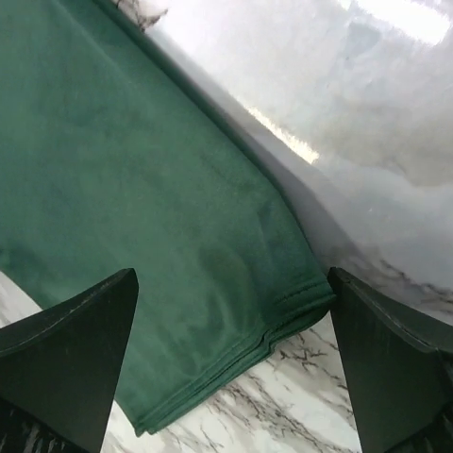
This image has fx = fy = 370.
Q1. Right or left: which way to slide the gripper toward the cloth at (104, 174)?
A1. left

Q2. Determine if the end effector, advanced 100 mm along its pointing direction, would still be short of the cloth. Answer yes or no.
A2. no

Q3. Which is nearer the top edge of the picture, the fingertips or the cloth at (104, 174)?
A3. the cloth at (104, 174)

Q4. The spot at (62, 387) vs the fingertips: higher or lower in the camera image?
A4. lower

